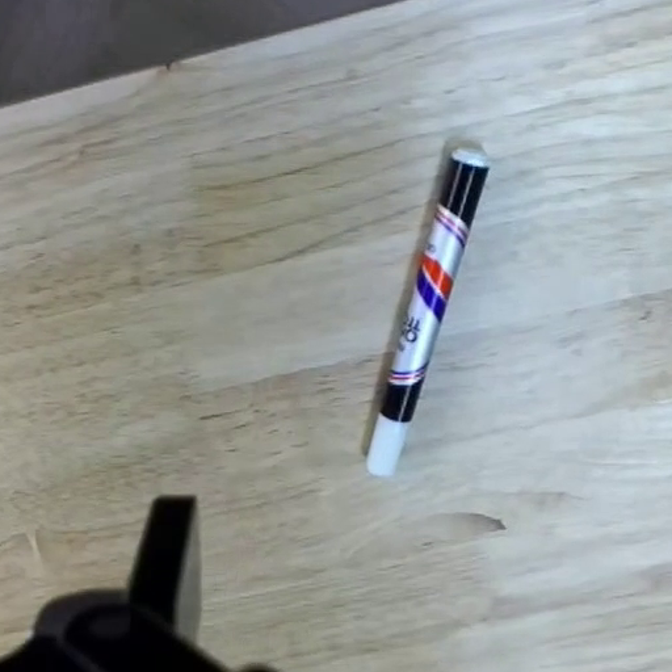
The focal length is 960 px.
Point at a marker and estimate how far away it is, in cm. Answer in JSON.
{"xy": [466, 167], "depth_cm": 37.7}
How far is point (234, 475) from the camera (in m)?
0.455
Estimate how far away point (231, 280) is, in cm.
41.5
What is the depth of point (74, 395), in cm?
43.8
